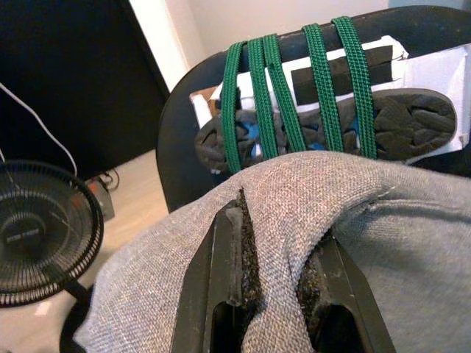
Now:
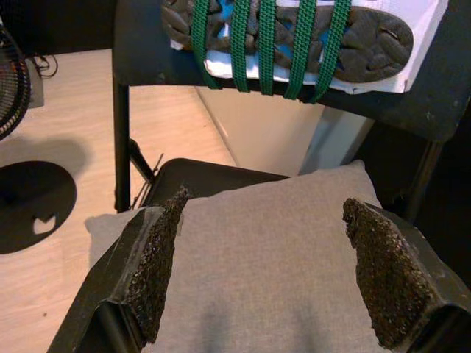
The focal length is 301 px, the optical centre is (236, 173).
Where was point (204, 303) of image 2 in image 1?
out of view
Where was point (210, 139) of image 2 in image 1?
hidden
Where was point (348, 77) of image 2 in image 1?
[394, 156]
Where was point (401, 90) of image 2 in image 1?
[459, 147]
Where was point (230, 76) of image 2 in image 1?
hidden
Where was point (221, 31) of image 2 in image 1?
[253, 150]
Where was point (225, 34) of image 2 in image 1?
[258, 153]
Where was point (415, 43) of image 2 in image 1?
[456, 105]
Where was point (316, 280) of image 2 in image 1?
out of view
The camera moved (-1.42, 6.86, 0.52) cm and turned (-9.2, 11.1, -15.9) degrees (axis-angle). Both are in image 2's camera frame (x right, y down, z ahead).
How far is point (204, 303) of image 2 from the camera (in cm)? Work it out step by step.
Match in image 1: out of view, so can't triangulate
Estimated depth ≈ 27.0 cm
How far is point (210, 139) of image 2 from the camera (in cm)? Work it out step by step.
Match in image 1: hidden, so can't triangulate
Estimated depth ≈ 111.0 cm
